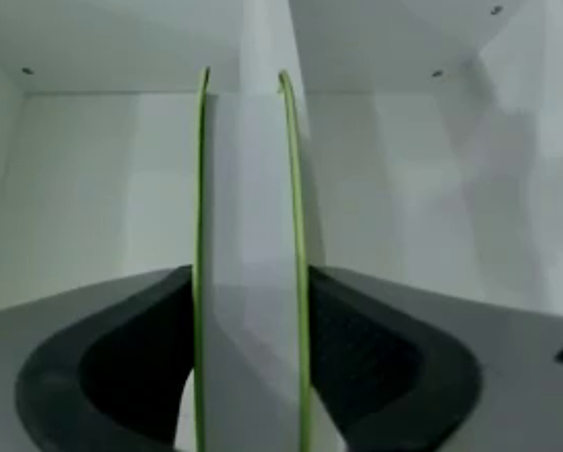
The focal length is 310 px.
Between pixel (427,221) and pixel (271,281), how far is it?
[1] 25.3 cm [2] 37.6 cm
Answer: 2
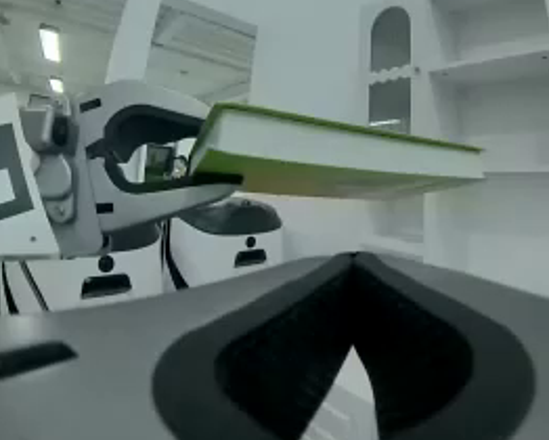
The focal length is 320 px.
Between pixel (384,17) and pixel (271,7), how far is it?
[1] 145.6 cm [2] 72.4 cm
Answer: 1
